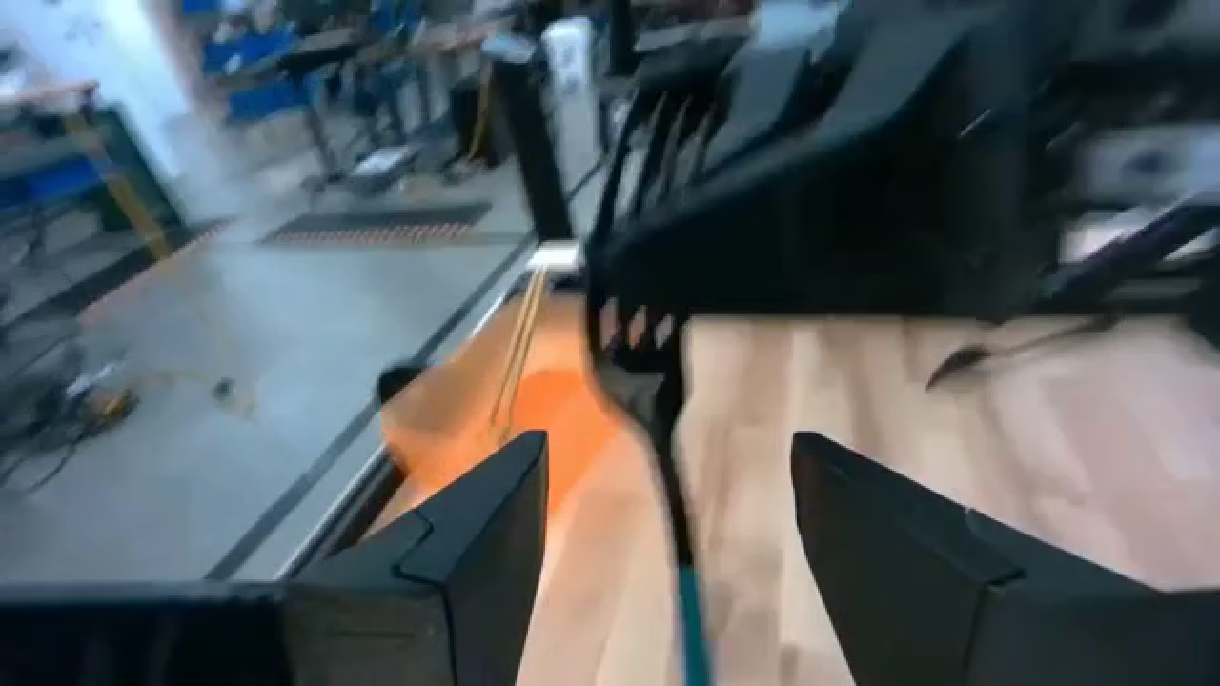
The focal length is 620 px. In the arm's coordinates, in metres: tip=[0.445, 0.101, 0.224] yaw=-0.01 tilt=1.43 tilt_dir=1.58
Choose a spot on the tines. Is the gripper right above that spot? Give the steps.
Tines: at (639, 328)
Spot straight below the gripper: below the image
Gap right in the image ≈ -0.003 m
Gap up in the image ≈ 0.015 m
Image right, in the arm's axes = (cos(yaw), sin(yaw)) = (cos(-0.01), sin(-0.01)) = (1.000, -0.010)
Image up, in the arm's axes = (-sin(yaw), cos(yaw)) = (0.010, 1.000)
Move = gap right × image right + gap up × image up = -0.003 × (1.000, -0.010) + 0.015 × (0.010, 1.000) = (-0.003, 0.015) m
Goal = tip + move = (0.445, 0.101) + (-0.003, 0.015) = (0.442, 0.116) m
Length of the move = √((-0.003)² + 0.015²) = 0.015 m
Lined up (within 0.02 m)? 0.015 < 0.02, so yes
